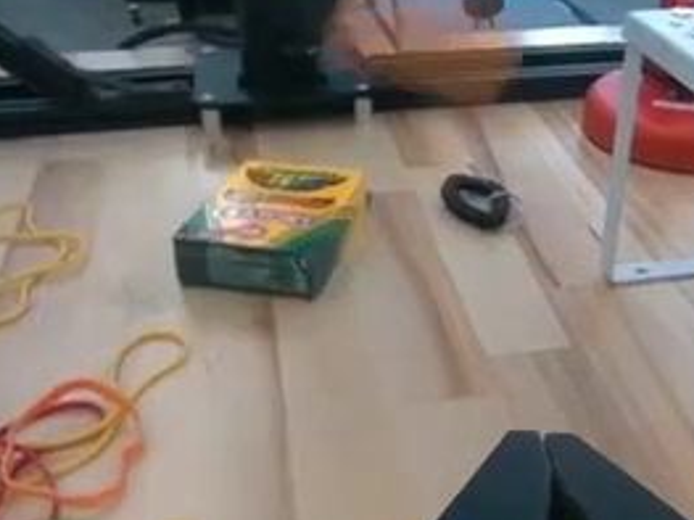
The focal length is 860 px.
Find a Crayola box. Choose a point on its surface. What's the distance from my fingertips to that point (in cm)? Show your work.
Where the fingertips would meet: at (556, 466), depth ≈ 10.9 cm
Crayola box: at (259, 244), depth ≈ 42.3 cm
Forward = object depth - fingertip depth = 42.3 - 10.9 = 31.4 cm
Right of the fingertips ≈ -11.6 cm
Down from the fingertips ≈ -5.6 cm
Distance = sqrt(forward^2 + right^2 + down^2) = sqrt(31.4^2 + (-11.6)^2 + (-5.6)^2) = 33.9 cm
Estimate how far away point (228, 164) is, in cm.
56.4
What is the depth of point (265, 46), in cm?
60.6
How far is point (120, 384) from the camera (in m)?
0.375
